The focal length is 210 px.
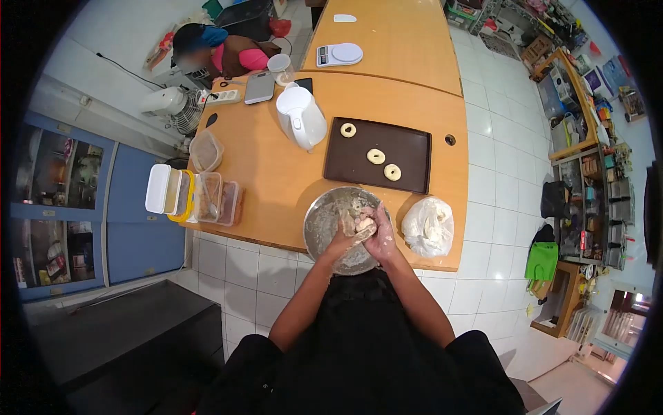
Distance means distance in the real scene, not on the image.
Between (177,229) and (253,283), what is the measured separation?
78.6 cm

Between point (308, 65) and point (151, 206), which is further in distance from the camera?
point (308, 65)

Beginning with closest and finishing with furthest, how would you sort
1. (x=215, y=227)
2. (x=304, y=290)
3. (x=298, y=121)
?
(x=304, y=290) → (x=298, y=121) → (x=215, y=227)

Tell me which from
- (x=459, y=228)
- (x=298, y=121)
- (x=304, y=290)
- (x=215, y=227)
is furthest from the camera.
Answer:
(x=215, y=227)

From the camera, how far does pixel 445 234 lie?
2.255 feet

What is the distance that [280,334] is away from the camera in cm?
39.2

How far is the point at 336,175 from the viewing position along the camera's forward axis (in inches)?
29.11

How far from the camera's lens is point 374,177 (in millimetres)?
721

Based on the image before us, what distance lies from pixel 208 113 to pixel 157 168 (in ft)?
1.386

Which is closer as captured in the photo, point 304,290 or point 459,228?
point 304,290

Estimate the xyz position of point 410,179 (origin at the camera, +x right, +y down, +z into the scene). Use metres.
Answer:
(0.263, -0.127, 0.705)

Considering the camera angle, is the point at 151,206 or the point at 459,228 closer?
the point at 151,206

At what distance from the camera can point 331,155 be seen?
2.433ft

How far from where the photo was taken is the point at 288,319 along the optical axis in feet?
1.340

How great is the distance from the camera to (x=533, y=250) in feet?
3.935

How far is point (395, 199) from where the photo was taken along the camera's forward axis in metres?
0.724

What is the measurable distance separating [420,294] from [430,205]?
12.52 inches

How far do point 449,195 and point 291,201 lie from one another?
1.888ft

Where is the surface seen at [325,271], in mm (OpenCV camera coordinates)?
(-23, 124, 462)

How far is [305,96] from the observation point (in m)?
0.536

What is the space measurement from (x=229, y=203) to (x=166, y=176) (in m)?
0.248

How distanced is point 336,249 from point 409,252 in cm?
32.7

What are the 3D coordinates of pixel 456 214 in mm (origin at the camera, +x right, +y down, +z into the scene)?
(438, -2, 684)
